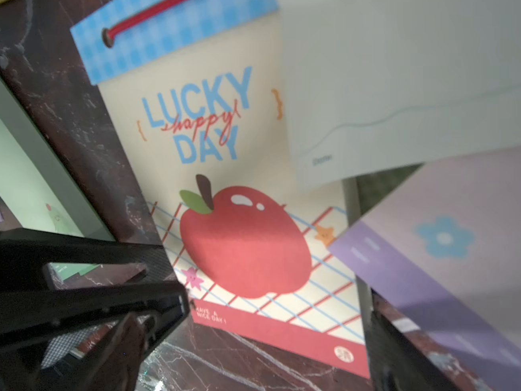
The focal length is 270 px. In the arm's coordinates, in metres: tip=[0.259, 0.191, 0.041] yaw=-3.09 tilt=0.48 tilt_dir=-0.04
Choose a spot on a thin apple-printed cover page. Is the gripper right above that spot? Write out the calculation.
Thin apple-printed cover page: pixel (247, 232)
Where the gripper would land: (274, 287)
Gap right in the picture: about -0.012 m
Gap up in the picture: about 0.023 m
Picture right, in the arm's axes = (cos(yaw), sin(yaw)) = (cos(-3.09), sin(-3.09)) = (-0.999, -0.052)
Picture up, in the arm's axes = (-sin(yaw), cos(yaw)) = (0.052, -0.999)
Move = gap right * picture right + gap up * picture up = -0.012 * (-0.999, -0.052) + 0.023 * (0.052, -0.999) = (0.013, -0.022) m
Goal = tip + move = (0.259, 0.191) + (0.013, -0.022) = (0.272, 0.169) m
Distance to move = sqrt(0.013^2 + (-0.022)^2) = 0.026 m
Lined up (within 0.02 m)? 0.026 >= 0.02, so no
